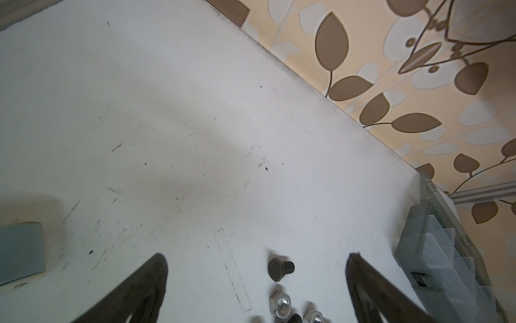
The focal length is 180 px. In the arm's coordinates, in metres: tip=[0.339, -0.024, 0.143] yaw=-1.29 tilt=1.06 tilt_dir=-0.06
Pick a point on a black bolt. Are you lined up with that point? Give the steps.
Black bolt: pixel (278, 268)
Spot straight below the gripper: (194, 267)
Gap right in the image ≈ 0.097 m
Gap up in the image ≈ -0.002 m
Image right, in the arm's axes = (cos(yaw), sin(yaw)) = (cos(-1.29), sin(-1.29)) = (0.277, -0.961)
Image up, in the arm's axes = (-sin(yaw), cos(yaw)) = (0.961, 0.277)
Move = gap right × image right + gap up × image up = 0.097 × (0.277, -0.961) + (-0.002) × (0.961, 0.277) = (0.025, -0.094) m
New position = tip + move = (0.339, -0.024) + (0.025, -0.094) = (0.364, -0.118) m
Length of the move = √(0.025² + (-0.094)²) = 0.097 m
Lined up (within 0.02 m)? 0.097 ≥ 0.02, so no
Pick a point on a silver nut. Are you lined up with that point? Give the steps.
Silver nut: pixel (280, 305)
Spot straight below the gripper: (194, 267)
Gap right in the image ≈ 0.105 m
Gap up in the image ≈ -0.039 m
Image right, in the arm's axes = (cos(yaw), sin(yaw)) = (cos(-1.29), sin(-1.29)) = (0.277, -0.961)
Image up, in the arm's axes = (-sin(yaw), cos(yaw)) = (0.961, 0.277)
Move = gap right × image right + gap up × image up = 0.105 × (0.277, -0.961) + (-0.039) × (0.961, 0.277) = (-0.008, -0.112) m
New position = tip + move = (0.339, -0.024) + (-0.008, -0.112) = (0.331, -0.136) m
Length of the move = √((-0.008)² + (-0.112)²) = 0.112 m
Lined up (within 0.02 m)? 0.112 ≥ 0.02, so no
